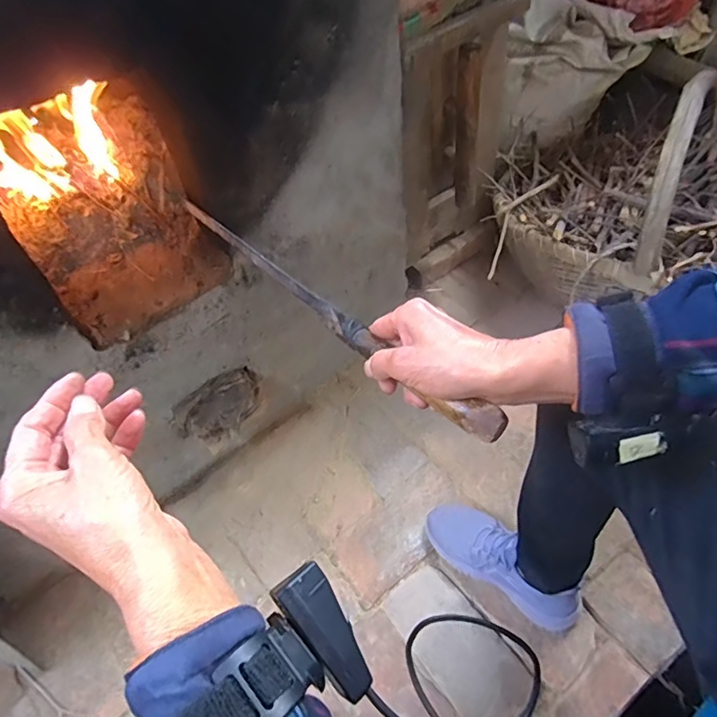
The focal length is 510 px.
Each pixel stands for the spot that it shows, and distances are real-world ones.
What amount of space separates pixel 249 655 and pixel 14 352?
0.495 metres

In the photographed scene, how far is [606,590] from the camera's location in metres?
0.752

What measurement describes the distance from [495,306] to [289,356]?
0.485 meters

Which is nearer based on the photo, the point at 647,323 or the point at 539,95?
the point at 647,323

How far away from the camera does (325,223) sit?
0.770 metres

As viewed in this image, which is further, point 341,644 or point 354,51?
point 354,51

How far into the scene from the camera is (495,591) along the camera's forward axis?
0.751 metres

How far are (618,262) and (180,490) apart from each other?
2.752 feet

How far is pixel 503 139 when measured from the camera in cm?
111.6

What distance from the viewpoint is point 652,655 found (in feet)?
2.276

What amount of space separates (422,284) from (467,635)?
69.3cm

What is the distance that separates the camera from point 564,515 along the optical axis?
0.629 metres

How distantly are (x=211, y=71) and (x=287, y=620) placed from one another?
1.781 ft

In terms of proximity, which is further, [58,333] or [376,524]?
[376,524]

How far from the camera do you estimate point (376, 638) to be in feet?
2.399

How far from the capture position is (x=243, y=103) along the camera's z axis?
23.03 inches

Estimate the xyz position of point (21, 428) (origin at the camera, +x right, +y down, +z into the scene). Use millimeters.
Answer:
(-190, 40, 287)

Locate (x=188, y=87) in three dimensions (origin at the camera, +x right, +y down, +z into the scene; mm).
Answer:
(-184, -294, 552)

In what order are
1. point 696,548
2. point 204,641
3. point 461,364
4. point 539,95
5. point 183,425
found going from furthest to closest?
point 539,95 > point 183,425 > point 696,548 > point 461,364 > point 204,641

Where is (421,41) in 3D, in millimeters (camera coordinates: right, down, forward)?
(89, -446, 714)

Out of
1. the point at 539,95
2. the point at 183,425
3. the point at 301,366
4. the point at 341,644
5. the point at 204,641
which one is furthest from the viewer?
the point at 539,95

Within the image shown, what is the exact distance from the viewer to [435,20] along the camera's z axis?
73.5cm

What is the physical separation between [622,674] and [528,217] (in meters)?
0.747
